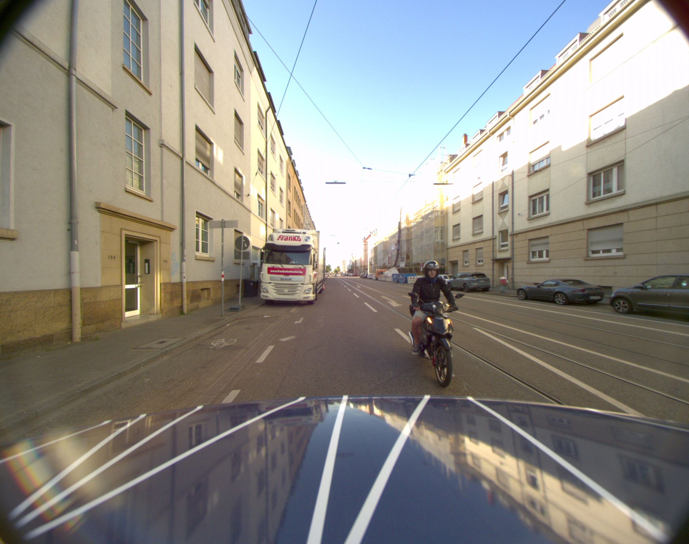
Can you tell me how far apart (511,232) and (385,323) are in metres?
17.9

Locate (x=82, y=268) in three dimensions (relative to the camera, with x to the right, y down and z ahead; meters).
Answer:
(-5.60, -0.14, 5.15)

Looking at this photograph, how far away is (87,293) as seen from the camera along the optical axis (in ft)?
17.2

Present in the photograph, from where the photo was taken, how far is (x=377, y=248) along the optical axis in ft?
255

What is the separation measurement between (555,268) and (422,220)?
66.0ft

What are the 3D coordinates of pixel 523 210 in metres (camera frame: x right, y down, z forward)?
(13.68, -4.94, 18.58)

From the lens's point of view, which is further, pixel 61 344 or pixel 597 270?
pixel 597 270

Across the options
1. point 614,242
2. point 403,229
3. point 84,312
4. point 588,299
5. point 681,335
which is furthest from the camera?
point 403,229

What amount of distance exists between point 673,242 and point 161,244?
20066 millimetres

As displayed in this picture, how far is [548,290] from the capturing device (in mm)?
12292

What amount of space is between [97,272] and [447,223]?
3195 cm

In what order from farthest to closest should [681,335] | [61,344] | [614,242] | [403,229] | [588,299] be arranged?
1. [403,229]
2. [614,242]
3. [588,299]
4. [681,335]
5. [61,344]

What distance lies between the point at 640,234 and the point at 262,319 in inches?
695

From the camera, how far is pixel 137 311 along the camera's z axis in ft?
23.4

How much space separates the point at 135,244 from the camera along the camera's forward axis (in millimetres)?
6692

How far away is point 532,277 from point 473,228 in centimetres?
904

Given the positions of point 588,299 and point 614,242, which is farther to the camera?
point 614,242

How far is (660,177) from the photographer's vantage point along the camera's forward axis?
35.6 ft

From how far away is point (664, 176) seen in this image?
421 inches

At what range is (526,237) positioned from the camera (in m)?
18.3

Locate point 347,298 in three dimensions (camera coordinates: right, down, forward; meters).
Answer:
(0.12, 1.49, 15.50)

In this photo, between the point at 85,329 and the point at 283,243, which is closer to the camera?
the point at 85,329

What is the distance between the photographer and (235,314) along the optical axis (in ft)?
29.9
